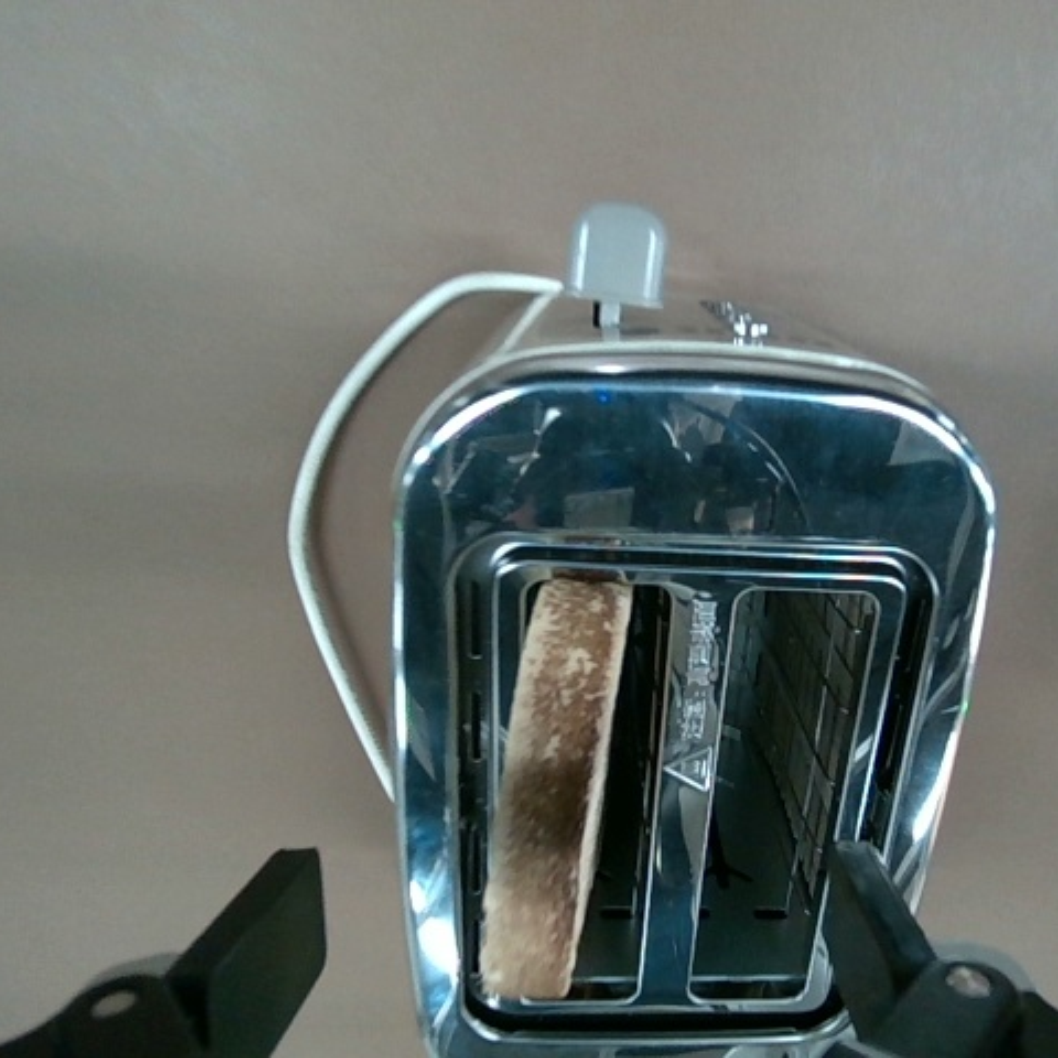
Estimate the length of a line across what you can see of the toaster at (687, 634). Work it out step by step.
Physical size ≈ 14.9 cm
Edges: (392, 626), (974, 643)
Size in the image = √((974 - 392)² + (643 - 626)²) = 582 px
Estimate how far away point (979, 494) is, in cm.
20.6
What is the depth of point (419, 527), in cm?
20.2
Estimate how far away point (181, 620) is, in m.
0.402
